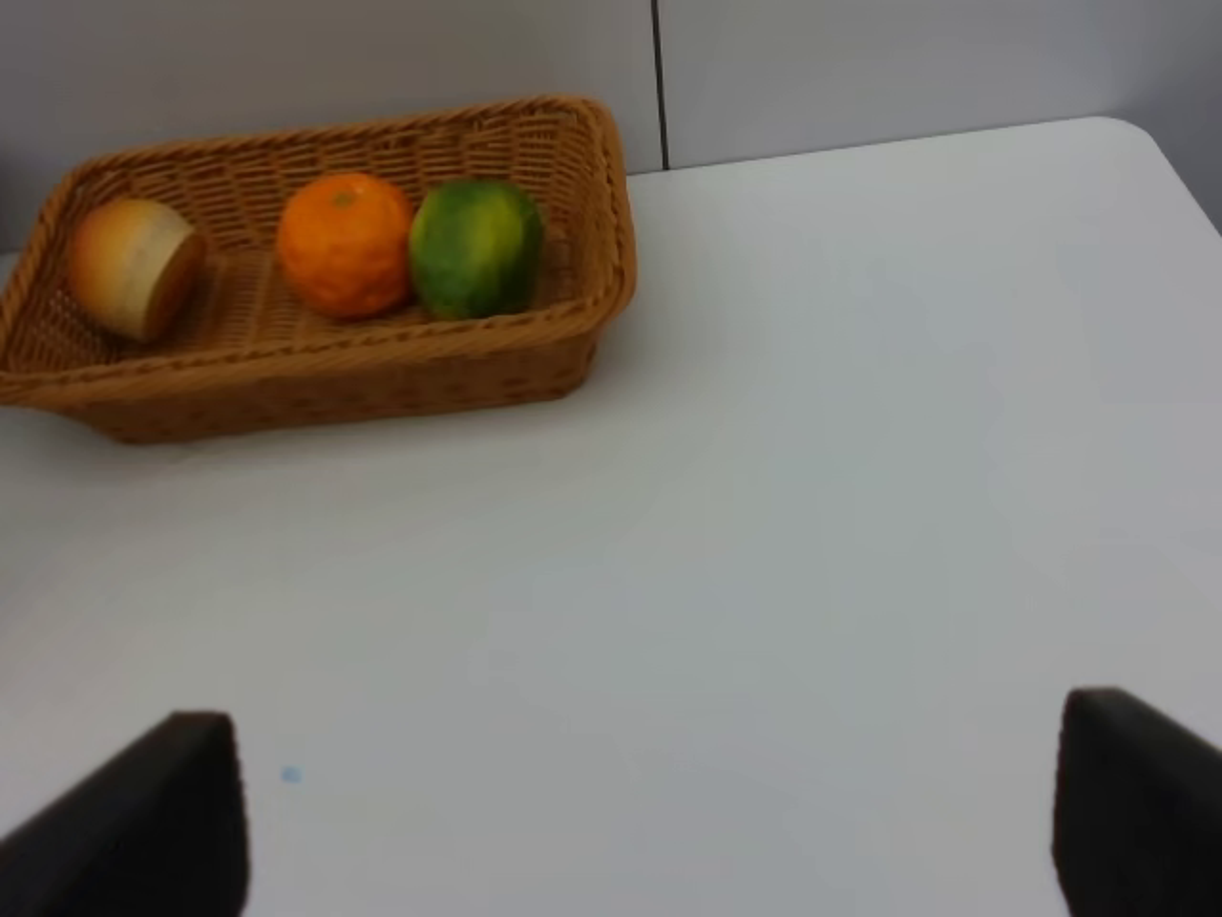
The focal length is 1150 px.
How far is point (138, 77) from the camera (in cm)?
64.6
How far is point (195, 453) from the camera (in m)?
0.56
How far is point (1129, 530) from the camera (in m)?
0.47
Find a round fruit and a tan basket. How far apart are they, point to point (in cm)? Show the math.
Round fruit: at (340, 239), depth ≈ 56.6 cm
Tan basket: at (249, 362), depth ≈ 50.3 cm
Difference across the image ≈ 7.0 cm
Depth difference = 56.6 - 50.3 = 6.3 cm
Total distance = √(difference across the image² + depth difference²) = √(7.0² + 6.3²) = 9.4 cm
